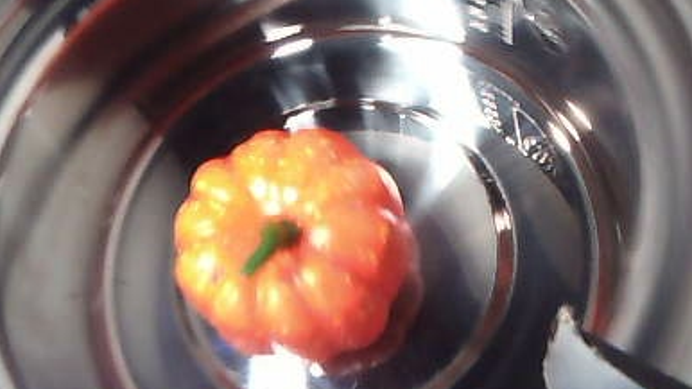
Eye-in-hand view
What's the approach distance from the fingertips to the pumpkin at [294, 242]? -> approx. 4.4 in
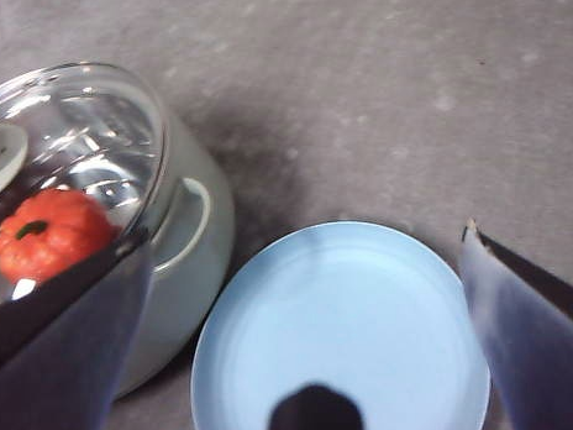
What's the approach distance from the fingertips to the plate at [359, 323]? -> approx. 8.2 in
